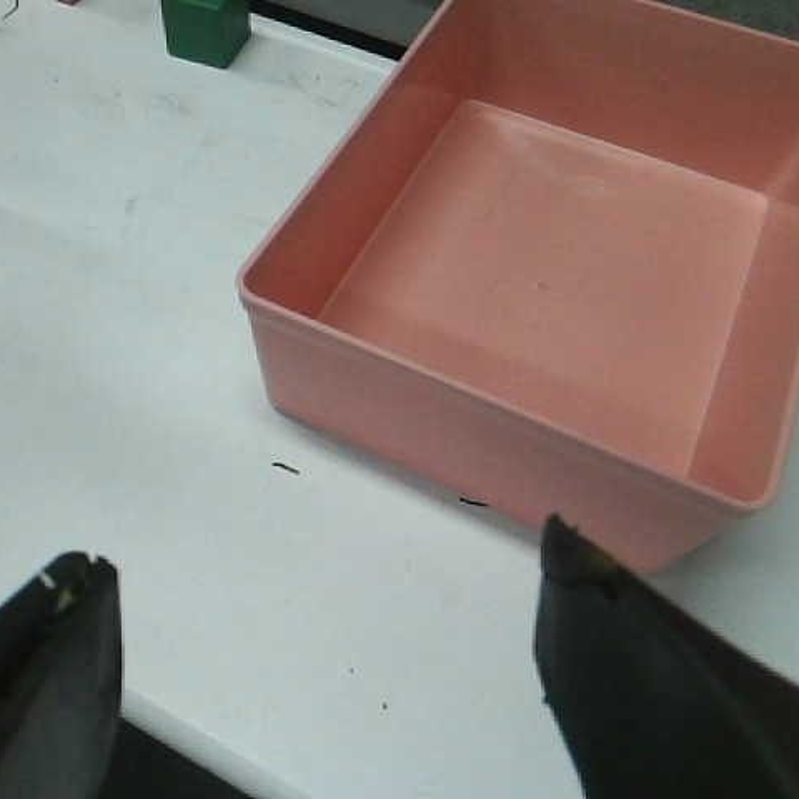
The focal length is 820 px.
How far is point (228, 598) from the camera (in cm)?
39.3
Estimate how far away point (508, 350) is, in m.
0.472
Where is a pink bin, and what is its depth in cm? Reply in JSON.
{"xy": [541, 287], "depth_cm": 49.8}
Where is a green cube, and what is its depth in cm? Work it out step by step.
Pixel: (205, 29)
Opposite edges: (165, 34), (248, 34)
Apparent size = 248 − 165 = 83 px
Physical size ≈ 6.2 cm
Depth = focal length × physical size / apparent size = 820 × 6.2 / 83 = 61.3 cm
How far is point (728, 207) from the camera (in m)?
0.539
